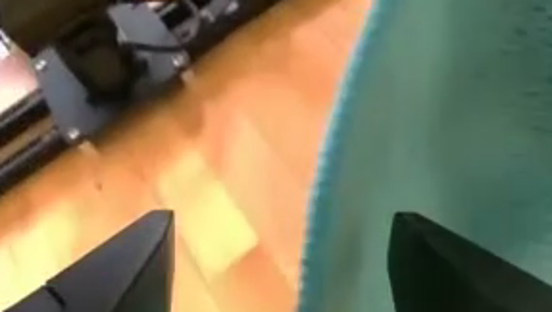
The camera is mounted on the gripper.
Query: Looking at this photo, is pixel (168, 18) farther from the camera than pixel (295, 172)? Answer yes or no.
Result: yes
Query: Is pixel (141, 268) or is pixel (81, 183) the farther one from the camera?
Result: pixel (81, 183)
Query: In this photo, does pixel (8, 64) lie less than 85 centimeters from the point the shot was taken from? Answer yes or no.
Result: yes
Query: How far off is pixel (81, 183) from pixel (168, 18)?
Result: 17.1 centimeters
